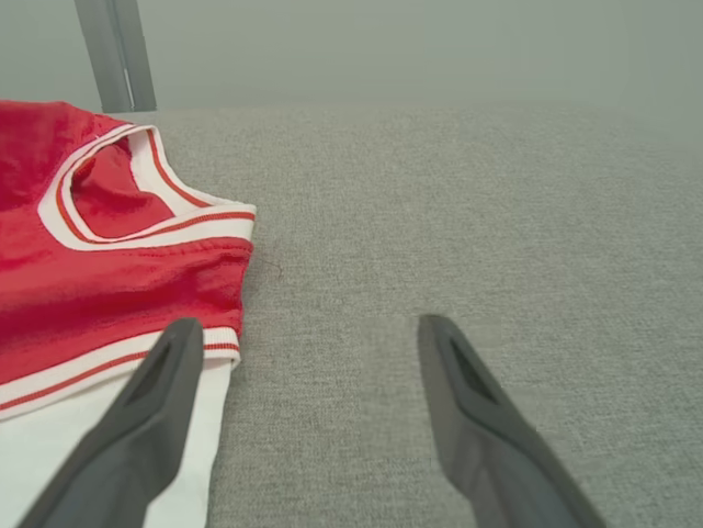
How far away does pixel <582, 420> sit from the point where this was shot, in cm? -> 20.2 cm
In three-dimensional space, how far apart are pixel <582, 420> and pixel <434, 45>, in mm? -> 611 mm
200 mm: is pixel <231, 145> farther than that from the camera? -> yes
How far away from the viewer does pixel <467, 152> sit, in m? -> 0.363 m
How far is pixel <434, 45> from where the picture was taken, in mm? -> 713 mm
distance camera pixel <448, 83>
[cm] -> 74.7 cm
